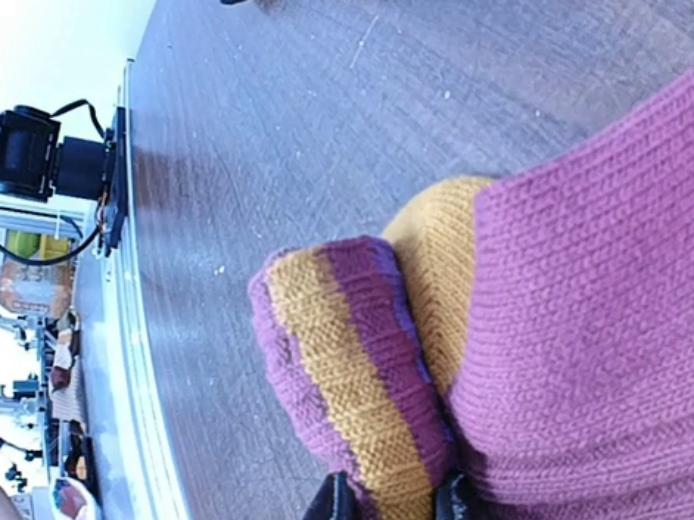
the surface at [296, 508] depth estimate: 6.0 inches.
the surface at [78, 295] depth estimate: 29.4 inches.
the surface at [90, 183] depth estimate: 18.3 inches.
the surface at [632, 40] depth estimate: 2.9 inches.
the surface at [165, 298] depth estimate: 11.4 inches.
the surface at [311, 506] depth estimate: 3.2 inches.
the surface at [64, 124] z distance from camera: 24.7 inches.
